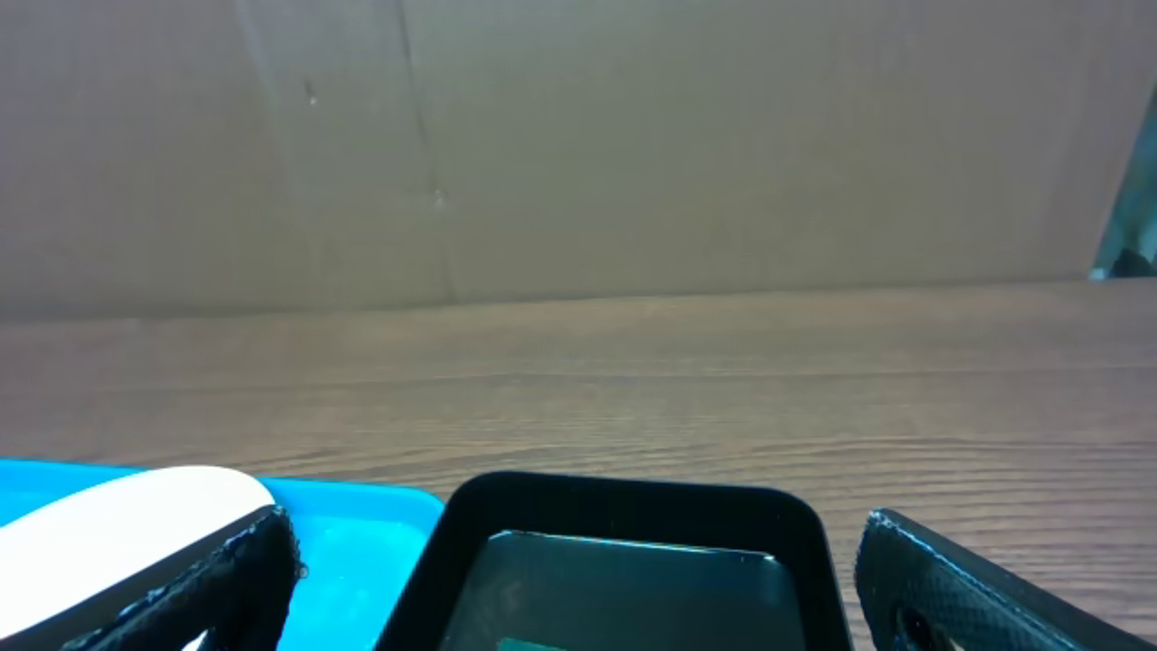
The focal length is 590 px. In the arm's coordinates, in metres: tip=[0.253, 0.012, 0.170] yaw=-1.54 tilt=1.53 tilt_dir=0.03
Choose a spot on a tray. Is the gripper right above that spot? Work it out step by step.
Tray: at (364, 525)
Going straight down, the gripper lands: below the image
Offset right in the image ≈ -0.140 m
Offset up in the image ≈ 0.189 m
Image right, in the arm's axes = (cos(yaw), sin(yaw)) = (cos(-1.54), sin(-1.54)) = (0.031, -1.000)
Image up, in the arm's axes = (-sin(yaw), cos(yaw)) = (1.000, 0.031)
Move = offset right × image right + offset up × image up = -0.140 × (0.031, -1.000) + 0.189 × (1.000, 0.031) = (0.185, 0.146) m
New position = tip + move = (0.253, 0.012) + (0.185, 0.146) = (0.438, 0.158) m
Distance to move = √(0.185² + 0.146²) = 0.236 m
Lined up (within 0.02 m)? 0.236 ≥ 0.02, so no
